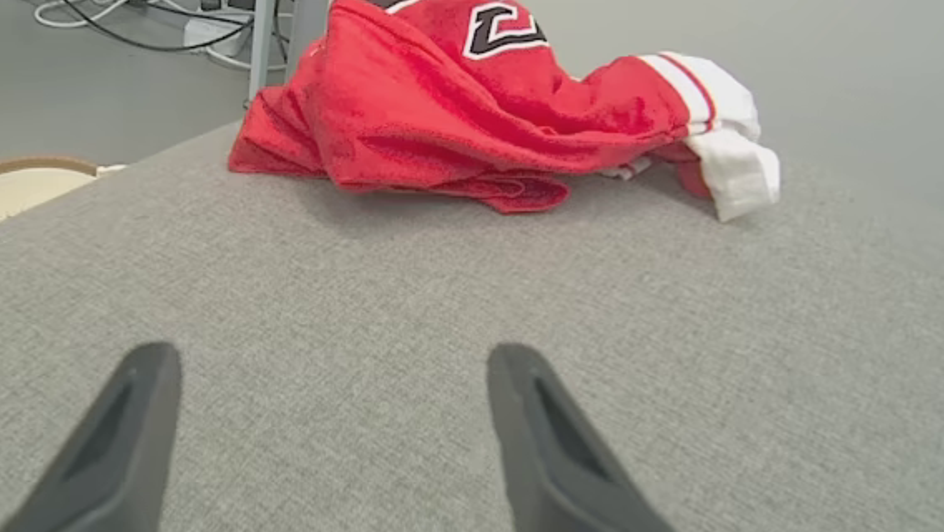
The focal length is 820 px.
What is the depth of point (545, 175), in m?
0.340
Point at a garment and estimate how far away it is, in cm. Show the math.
Position in the image: (432, 100)
Opposite edges: (294, 73), (758, 139)
Apparent size = √((758 − 294)² + (139 − 73)²) = 469 px
Real size ≈ 19.9 cm
Distance = focal length × real size / apparent size = 820 × 19.9 / 469 = 34.8 cm
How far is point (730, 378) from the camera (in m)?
0.264
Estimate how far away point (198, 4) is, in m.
1.489
